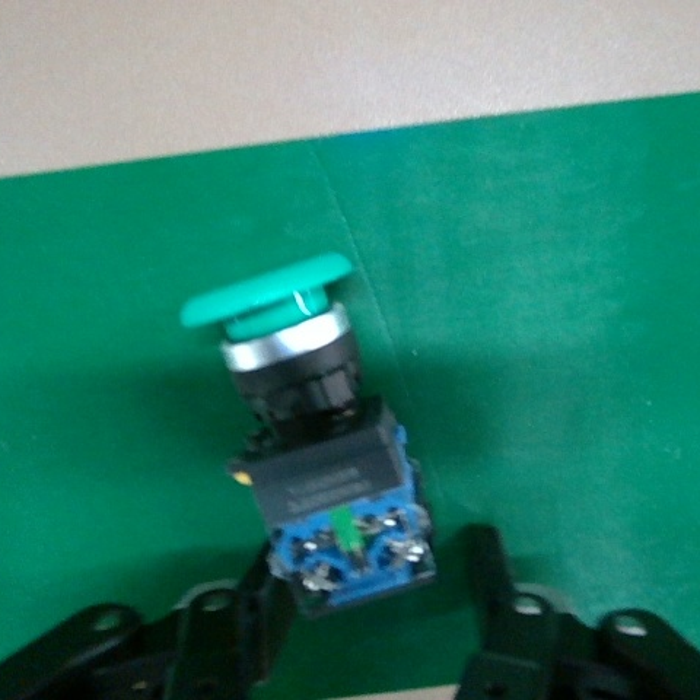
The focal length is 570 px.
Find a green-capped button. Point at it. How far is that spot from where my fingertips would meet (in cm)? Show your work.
Where the fingertips would meet: pixel (388, 557), depth ≈ 16.4 cm
Green-capped button: pixel (283, 298), depth ≈ 12.8 cm
Ahead = object depth − fingertip depth = 12.8 − 16.4 = -3.6 cm
Right of the fingertips ≈ -2.1 cm
Down from the fingertips ≈ -7.2 cm
Distance = √(ahead² + right² + down²) = √((-3.6)² + (-2.1)² + (-7.2)²) = 8.3 cm
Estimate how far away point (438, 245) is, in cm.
14.0
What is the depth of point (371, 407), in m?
0.133
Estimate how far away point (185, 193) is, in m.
0.136
